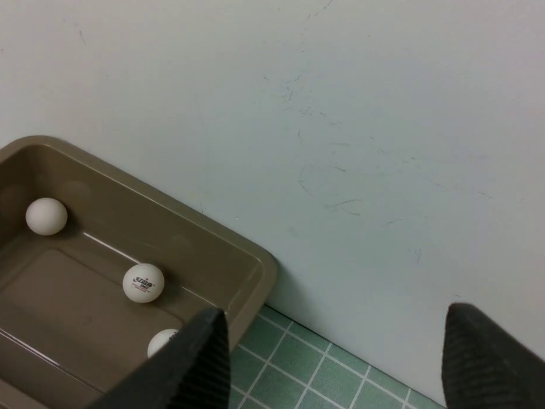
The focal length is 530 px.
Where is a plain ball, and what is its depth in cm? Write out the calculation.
Location: (45, 212)
Edges: (46, 197), (46, 235)
Span in pixels = 235 − 197 = 38 px
True span ≈ 3.9 cm
Depth = focal length × true span ÷ span in pixels = 530 × 3.9 ÷ 38 = 54.4 cm
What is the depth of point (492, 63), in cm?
30.7
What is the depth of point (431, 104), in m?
0.342
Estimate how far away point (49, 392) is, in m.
0.476
